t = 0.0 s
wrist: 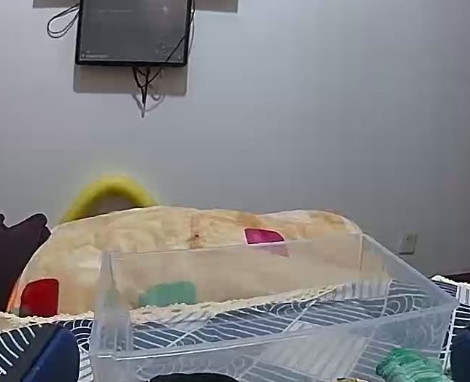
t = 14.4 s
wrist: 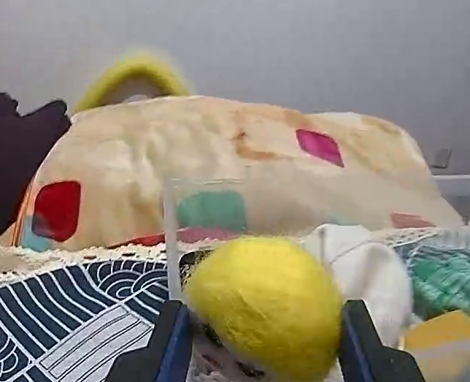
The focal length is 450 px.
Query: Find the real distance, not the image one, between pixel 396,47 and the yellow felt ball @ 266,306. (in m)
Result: 1.65
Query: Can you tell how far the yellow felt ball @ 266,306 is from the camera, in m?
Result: 0.10
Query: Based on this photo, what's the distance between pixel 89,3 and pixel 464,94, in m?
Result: 1.49
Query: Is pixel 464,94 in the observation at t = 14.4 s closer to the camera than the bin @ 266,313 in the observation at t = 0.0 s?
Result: nope
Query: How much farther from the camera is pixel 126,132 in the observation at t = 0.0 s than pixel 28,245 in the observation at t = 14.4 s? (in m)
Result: 1.04
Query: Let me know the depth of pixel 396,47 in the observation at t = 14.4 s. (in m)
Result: 1.54
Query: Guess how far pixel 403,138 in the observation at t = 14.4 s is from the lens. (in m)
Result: 0.87
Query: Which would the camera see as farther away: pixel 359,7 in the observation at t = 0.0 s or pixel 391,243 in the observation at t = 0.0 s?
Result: pixel 391,243 in the observation at t = 0.0 s
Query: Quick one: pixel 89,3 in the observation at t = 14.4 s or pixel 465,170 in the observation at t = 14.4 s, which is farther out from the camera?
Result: pixel 465,170 in the observation at t = 14.4 s
